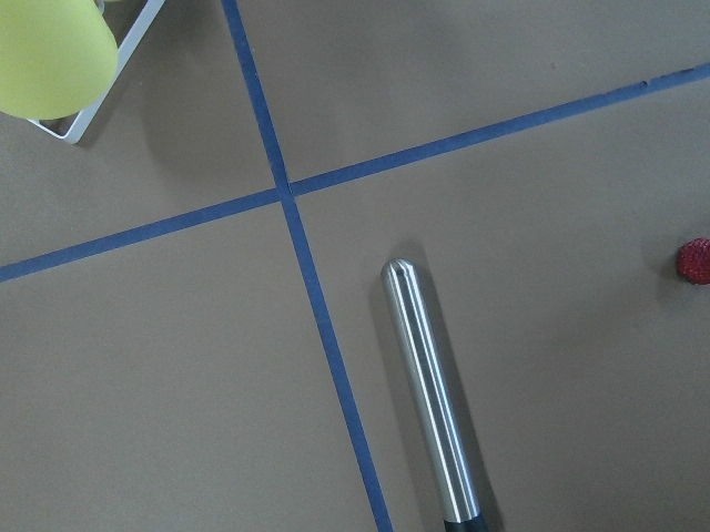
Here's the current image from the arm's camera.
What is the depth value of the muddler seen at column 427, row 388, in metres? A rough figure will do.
0.34 metres

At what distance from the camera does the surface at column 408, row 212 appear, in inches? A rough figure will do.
14 inches

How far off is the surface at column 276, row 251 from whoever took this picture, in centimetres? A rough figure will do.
35 centimetres

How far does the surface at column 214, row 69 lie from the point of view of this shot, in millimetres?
355 millimetres

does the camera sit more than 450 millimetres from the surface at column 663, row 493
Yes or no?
No

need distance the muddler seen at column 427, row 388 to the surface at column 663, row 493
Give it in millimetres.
183 millimetres

